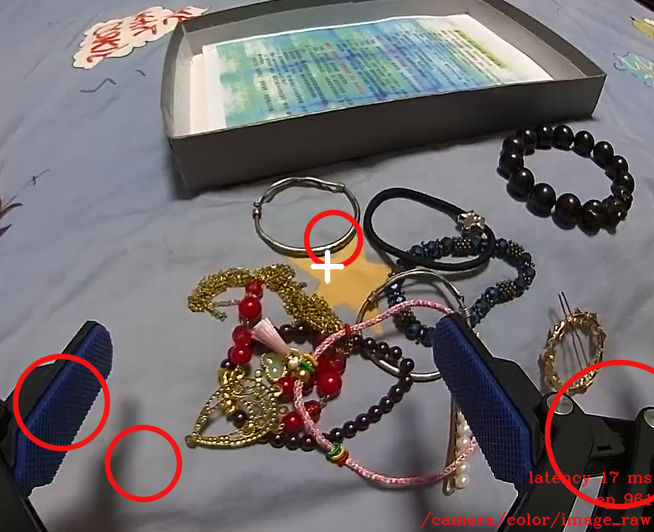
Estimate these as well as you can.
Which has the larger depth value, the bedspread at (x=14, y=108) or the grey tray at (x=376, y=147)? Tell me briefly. The bedspread, I'd say.
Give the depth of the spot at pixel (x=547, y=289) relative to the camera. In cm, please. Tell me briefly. About 16.5 centimetres.
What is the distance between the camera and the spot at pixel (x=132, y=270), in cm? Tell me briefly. Approximately 16.2 centimetres.
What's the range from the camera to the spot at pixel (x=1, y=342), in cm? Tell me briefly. Approximately 13.2 centimetres.
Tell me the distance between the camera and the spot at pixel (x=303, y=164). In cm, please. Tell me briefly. Maybe 20.1 centimetres.
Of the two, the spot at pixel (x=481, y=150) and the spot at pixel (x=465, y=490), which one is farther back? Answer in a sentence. It would be the spot at pixel (x=481, y=150).
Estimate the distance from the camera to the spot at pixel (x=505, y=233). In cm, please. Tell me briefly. 17.9 centimetres, roughly.
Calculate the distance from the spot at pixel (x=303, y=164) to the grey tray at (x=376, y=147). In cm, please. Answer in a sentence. My estimate is 4.1 centimetres.
